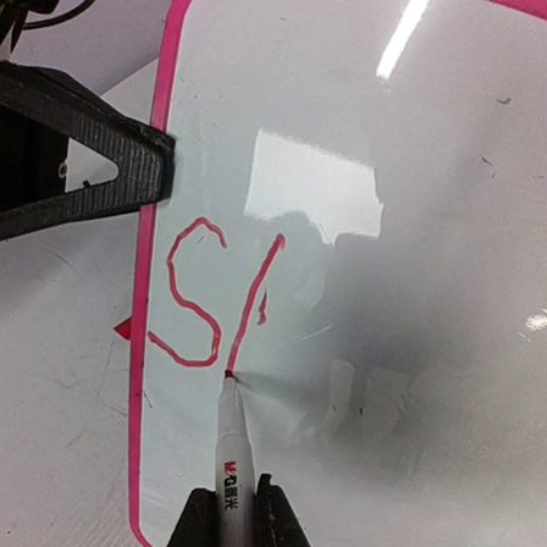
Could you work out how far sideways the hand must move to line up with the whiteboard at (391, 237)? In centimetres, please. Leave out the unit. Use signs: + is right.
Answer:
4.2
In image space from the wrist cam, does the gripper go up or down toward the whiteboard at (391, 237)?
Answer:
up
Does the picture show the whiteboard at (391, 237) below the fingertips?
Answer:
no
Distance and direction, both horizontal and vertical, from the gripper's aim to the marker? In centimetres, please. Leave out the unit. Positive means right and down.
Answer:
(-0.2, -0.8)
